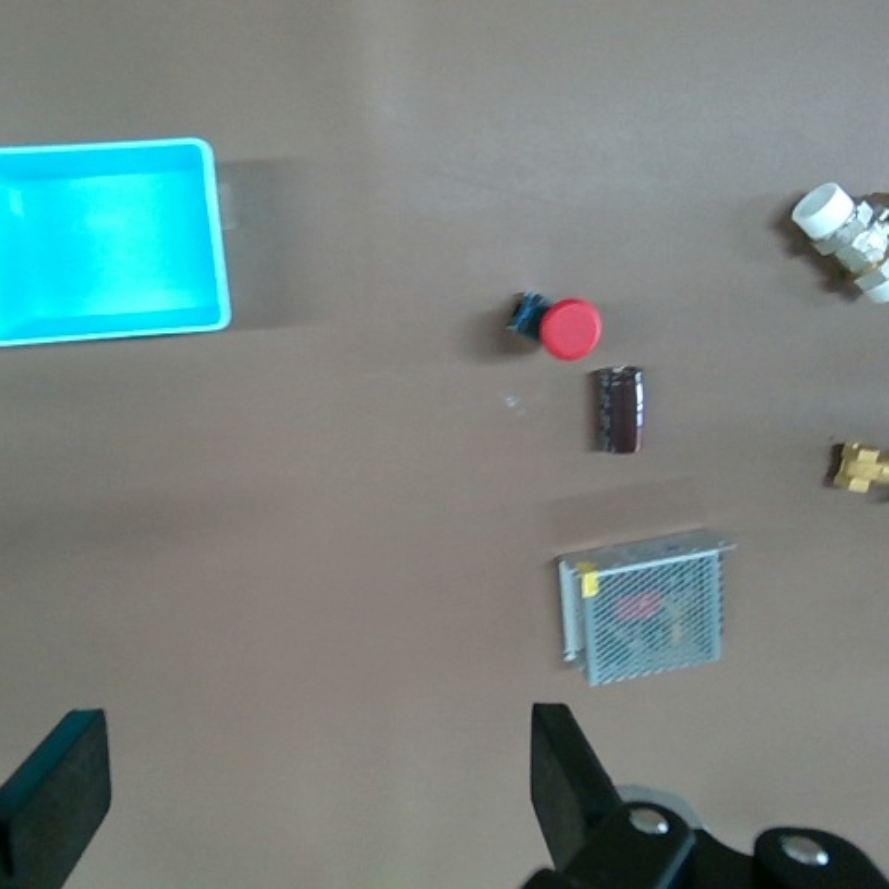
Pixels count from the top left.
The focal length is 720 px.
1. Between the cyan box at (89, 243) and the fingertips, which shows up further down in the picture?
the fingertips
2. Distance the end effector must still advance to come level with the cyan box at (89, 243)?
0.323 metres
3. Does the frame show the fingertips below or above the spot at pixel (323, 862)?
above
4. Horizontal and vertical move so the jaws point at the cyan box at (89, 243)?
left 0.174 metres, then up 0.172 metres
